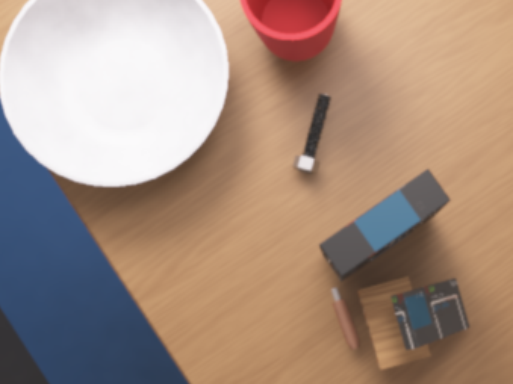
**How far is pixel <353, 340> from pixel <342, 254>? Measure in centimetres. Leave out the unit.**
14

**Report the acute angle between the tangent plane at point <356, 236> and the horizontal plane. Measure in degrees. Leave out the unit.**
0

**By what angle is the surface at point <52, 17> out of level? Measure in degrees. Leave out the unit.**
51

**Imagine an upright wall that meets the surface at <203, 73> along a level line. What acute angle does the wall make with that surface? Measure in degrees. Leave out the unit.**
47

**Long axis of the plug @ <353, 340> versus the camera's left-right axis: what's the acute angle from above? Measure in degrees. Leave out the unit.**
70

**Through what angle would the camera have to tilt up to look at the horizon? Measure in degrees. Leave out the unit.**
82

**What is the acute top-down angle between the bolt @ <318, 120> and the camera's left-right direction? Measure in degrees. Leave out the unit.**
74

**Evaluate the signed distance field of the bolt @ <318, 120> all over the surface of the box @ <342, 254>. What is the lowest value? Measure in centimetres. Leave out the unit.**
6

